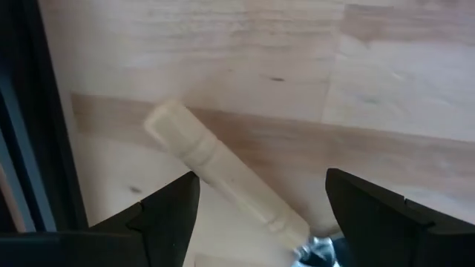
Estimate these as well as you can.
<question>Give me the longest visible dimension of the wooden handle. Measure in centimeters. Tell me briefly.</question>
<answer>9.5 cm.</answer>
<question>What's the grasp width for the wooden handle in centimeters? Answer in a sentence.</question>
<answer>I'd say 1.7 cm.</answer>
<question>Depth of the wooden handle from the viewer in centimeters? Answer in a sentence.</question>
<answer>The wooden handle sits about 9.8 cm away.</answer>
